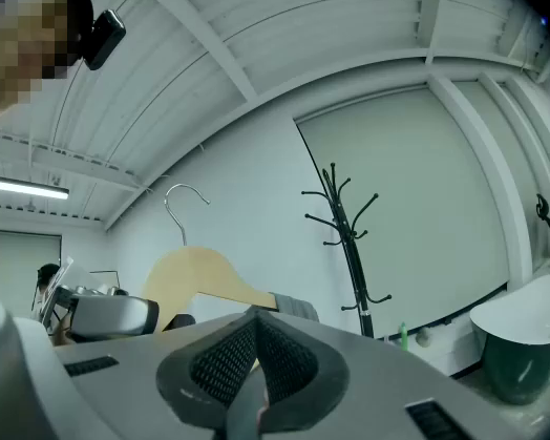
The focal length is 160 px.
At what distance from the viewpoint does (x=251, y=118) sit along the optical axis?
1.411 metres

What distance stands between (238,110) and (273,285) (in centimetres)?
151.6

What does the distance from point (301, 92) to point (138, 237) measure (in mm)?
2766

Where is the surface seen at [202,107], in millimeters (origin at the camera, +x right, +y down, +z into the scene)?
(-669, -1106, 1275)

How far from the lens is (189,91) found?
1.086m

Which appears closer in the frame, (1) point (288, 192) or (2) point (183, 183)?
(1) point (288, 192)

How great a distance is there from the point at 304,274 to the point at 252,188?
77.8 cm

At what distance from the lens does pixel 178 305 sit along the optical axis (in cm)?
10.5

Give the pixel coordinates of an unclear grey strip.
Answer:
(238,427)

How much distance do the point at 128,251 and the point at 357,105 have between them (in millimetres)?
3603

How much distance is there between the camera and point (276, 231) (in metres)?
1.156

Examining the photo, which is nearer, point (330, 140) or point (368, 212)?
point (368, 212)

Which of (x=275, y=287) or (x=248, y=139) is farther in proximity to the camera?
(x=248, y=139)

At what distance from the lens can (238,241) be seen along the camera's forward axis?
1.247 meters

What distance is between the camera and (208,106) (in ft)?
4.238

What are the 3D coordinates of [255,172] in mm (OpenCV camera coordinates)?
(-156, -395, 1294)

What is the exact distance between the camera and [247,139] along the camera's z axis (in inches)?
54.53

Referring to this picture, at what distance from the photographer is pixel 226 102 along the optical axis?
1308 mm
